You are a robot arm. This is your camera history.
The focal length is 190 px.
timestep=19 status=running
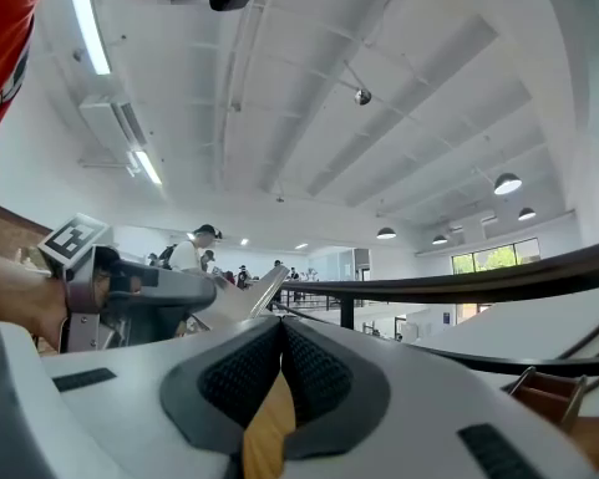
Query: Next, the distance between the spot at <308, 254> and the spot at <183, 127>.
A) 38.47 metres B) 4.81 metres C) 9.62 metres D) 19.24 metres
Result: B)
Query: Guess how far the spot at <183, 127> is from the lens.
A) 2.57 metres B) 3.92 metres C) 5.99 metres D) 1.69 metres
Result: A)
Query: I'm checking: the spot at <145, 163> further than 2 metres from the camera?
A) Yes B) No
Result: A)
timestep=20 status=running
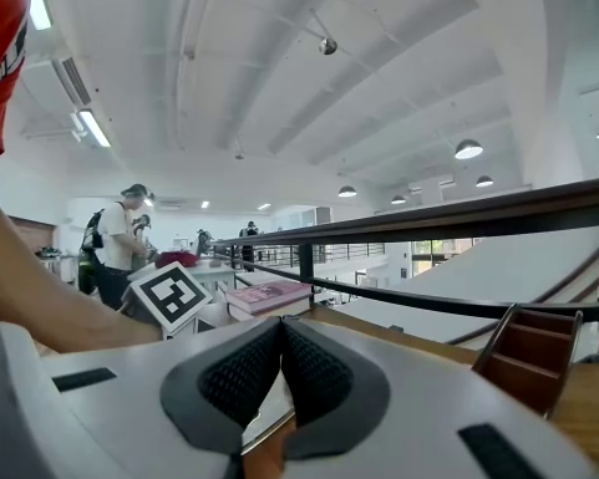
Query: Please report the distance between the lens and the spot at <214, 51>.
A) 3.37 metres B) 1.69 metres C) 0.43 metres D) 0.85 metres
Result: B)
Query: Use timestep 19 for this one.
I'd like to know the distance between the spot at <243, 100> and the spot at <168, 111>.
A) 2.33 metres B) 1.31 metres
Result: B)
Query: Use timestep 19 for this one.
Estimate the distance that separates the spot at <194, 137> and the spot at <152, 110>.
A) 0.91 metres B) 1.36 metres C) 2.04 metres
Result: A)
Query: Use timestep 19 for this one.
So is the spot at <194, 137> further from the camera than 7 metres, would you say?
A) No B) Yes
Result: A)
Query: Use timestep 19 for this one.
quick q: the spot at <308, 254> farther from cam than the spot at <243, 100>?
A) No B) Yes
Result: B)
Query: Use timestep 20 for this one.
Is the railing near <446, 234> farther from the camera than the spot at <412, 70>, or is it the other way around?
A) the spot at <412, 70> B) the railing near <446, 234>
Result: A)
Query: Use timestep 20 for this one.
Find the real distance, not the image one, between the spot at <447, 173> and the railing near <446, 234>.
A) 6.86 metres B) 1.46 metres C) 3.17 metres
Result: A)
